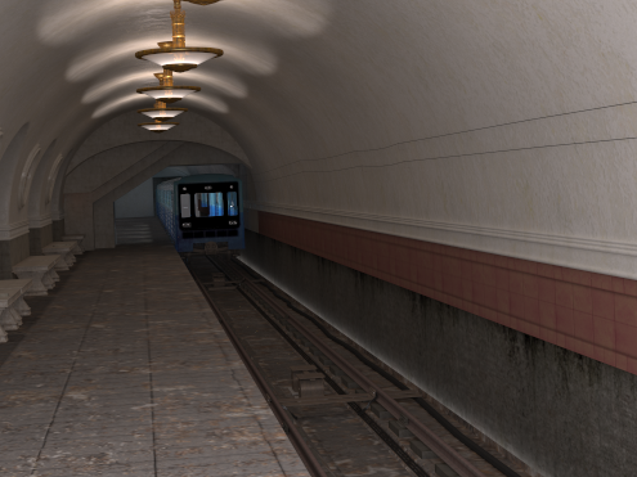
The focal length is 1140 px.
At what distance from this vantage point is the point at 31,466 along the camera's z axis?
7375 millimetres

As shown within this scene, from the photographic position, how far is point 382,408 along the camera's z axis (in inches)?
531

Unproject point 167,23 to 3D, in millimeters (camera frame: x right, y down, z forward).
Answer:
(-2081, -2969, 15616)

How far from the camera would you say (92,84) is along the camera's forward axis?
802 inches

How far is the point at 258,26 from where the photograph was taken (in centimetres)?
1484

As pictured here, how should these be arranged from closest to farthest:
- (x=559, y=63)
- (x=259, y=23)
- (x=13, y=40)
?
(x=559, y=63), (x=13, y=40), (x=259, y=23)

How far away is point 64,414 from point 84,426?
529mm

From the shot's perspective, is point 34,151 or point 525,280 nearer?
point 525,280

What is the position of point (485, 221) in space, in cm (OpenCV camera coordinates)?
(165, -17, 1132)

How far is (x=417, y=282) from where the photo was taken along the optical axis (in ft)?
47.0

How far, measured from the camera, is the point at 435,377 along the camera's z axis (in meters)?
14.1

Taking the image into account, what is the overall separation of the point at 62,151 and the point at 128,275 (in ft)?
17.4

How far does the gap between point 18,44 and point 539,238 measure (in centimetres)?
597

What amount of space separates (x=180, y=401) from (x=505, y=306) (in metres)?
3.36

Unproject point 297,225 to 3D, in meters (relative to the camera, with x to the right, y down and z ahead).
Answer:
(-0.45, -0.29, 24.95)

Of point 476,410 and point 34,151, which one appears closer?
point 476,410

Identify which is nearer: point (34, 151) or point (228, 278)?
point (34, 151)

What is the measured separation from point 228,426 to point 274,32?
25.2 ft

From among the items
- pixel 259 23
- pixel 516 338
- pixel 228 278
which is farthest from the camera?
pixel 228 278

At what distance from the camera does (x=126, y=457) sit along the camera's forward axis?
24.7 feet

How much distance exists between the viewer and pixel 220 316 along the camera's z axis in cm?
2221

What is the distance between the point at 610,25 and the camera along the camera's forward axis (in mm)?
7145

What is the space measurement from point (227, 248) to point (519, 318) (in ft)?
88.1
